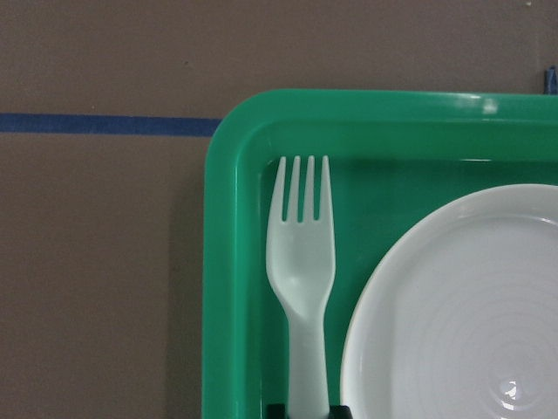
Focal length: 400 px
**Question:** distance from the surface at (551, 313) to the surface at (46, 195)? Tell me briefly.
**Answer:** About 25.9 cm apart.

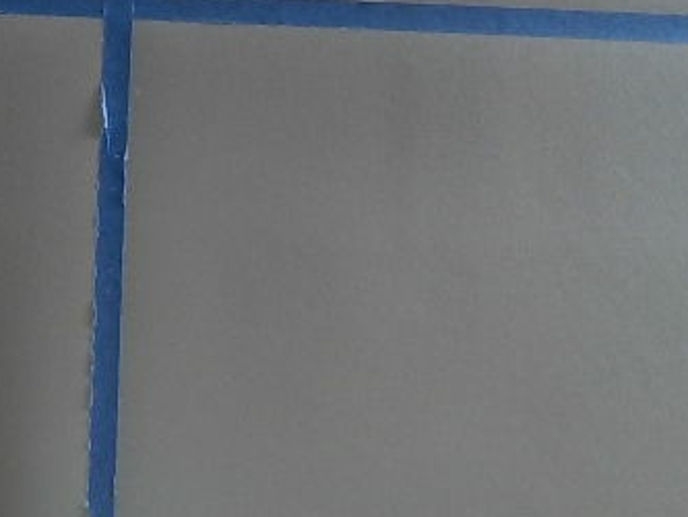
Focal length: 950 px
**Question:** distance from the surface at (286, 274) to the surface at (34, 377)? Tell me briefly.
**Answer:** About 9.4 cm apart.

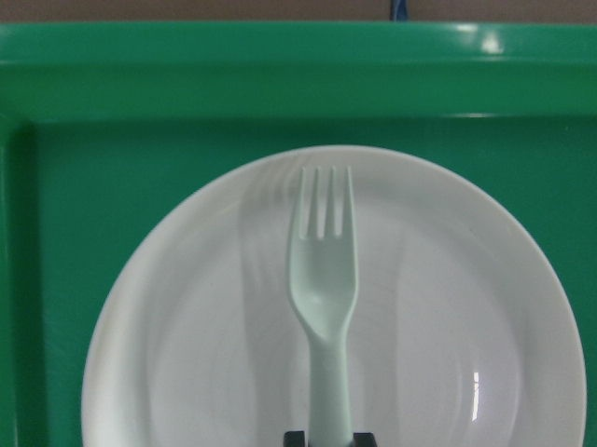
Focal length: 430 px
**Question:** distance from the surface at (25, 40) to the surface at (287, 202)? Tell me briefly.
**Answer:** About 9.9 cm apart.

